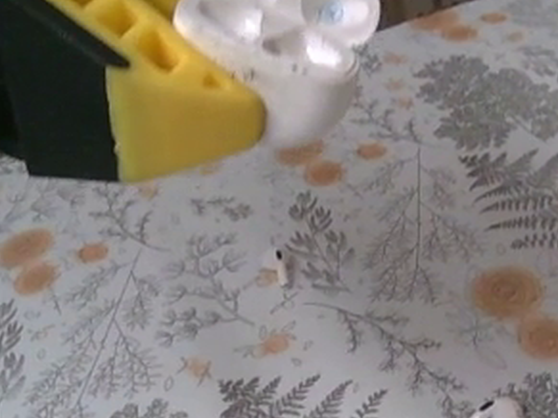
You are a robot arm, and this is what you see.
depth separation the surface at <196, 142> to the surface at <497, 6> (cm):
49
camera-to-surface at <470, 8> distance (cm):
70
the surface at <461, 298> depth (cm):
41
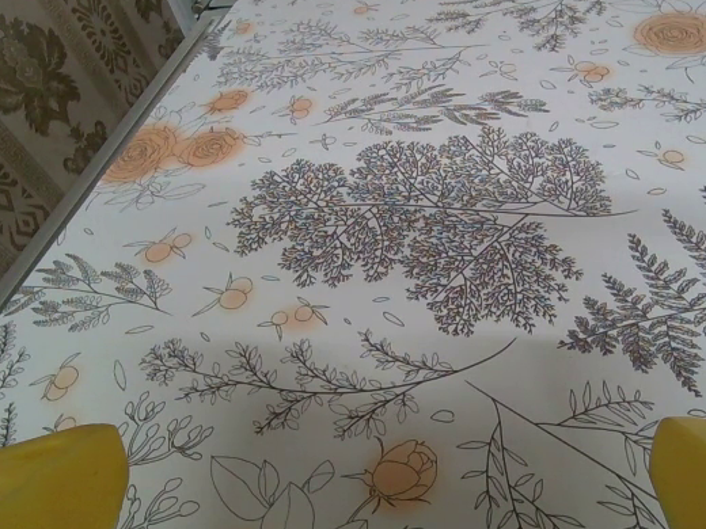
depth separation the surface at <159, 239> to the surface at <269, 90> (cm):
6
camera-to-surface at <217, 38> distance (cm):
34
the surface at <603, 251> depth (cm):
18
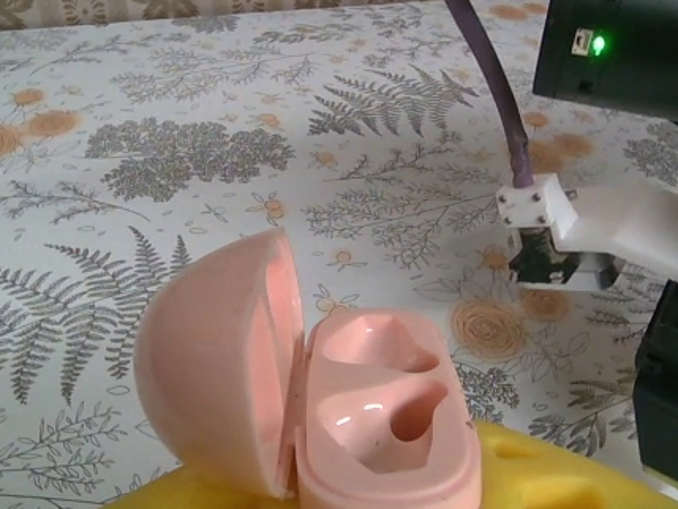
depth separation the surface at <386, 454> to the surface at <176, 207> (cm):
29
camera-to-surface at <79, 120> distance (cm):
42
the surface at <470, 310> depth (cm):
33
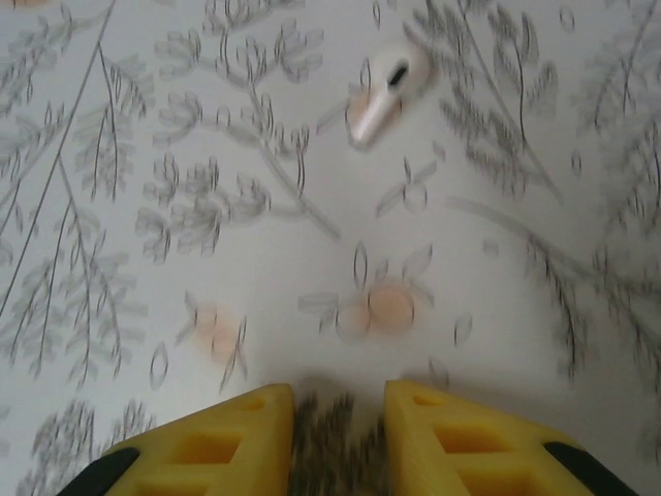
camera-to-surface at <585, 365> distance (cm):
9
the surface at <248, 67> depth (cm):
12
